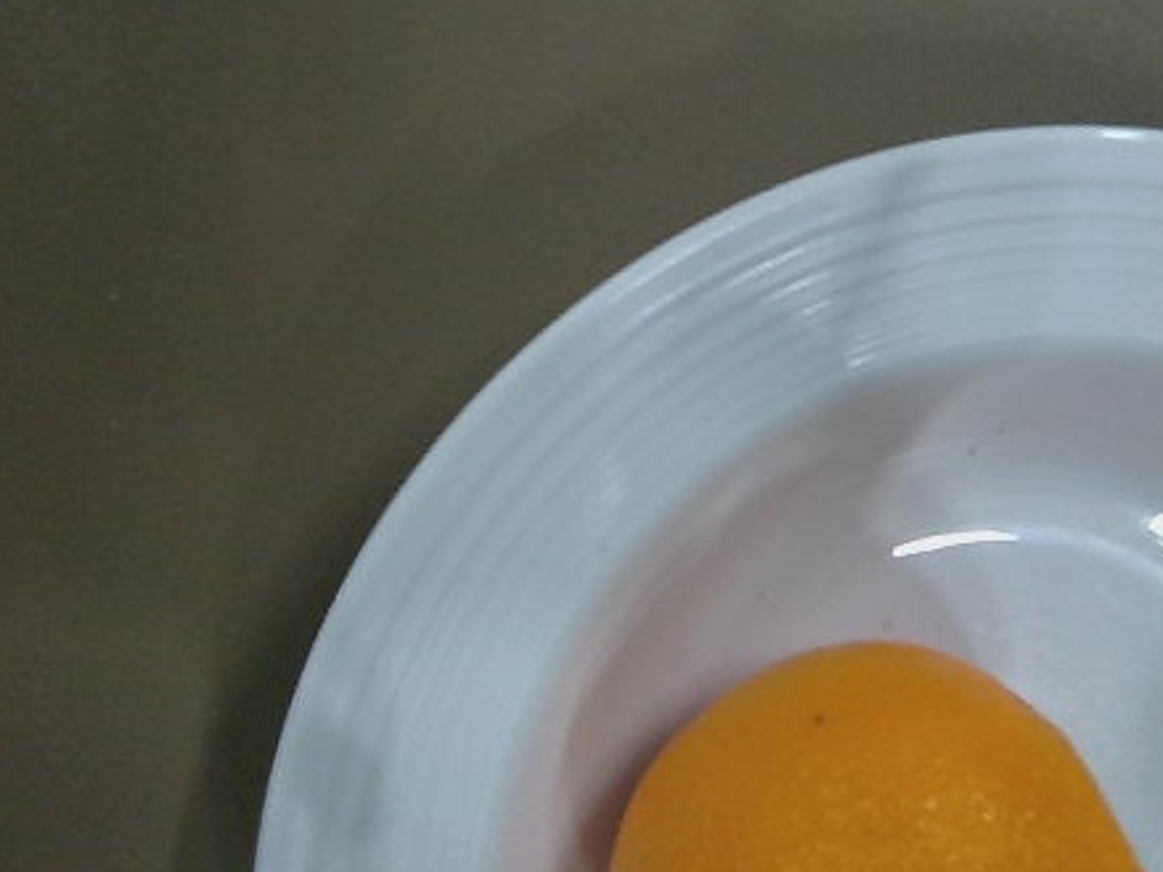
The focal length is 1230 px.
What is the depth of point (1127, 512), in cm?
19.1
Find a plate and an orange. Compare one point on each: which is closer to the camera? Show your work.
Plate: at (1148, 420), depth ≈ 18.1 cm
Orange: at (870, 796), depth ≈ 13.9 cm
Compare the depths: 13.9 < 18.1
Answer: orange
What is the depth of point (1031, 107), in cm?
20.2
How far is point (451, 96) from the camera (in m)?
0.19
